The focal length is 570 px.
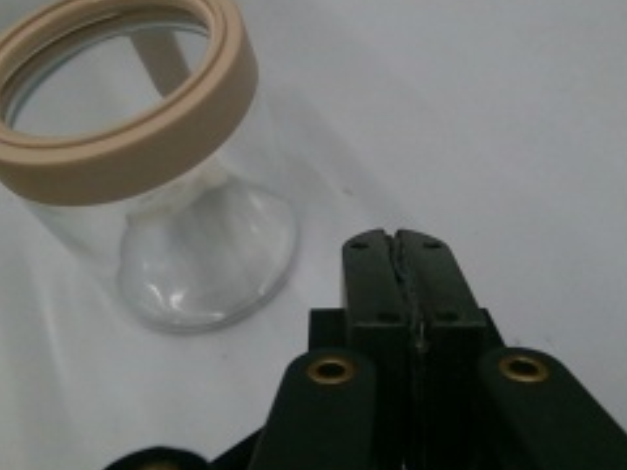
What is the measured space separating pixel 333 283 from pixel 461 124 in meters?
0.09

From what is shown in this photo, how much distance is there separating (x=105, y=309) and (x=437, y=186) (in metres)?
0.14

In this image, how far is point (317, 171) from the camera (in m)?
0.24

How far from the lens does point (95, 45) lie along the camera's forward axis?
182 millimetres

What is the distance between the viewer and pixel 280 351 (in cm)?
20.0

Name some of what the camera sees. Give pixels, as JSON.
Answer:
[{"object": "jar", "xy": [168, 194]}]

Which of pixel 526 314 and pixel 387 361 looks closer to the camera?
pixel 387 361

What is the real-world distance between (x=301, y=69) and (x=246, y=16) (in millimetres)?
59

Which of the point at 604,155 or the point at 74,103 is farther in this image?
the point at 74,103

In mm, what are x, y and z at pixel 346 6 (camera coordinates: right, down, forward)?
(18, -124, 307)

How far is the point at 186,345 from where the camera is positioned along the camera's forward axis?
208 millimetres

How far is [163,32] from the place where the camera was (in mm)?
185

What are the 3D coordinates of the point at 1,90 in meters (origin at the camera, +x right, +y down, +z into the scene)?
(-0.085, -0.040, 0.159)

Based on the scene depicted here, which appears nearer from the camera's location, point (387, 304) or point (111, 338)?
point (387, 304)

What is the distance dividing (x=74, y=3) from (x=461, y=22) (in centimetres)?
18.7

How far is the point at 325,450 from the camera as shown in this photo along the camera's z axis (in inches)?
2.28

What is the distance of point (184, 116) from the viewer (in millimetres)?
134

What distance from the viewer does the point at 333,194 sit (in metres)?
0.23
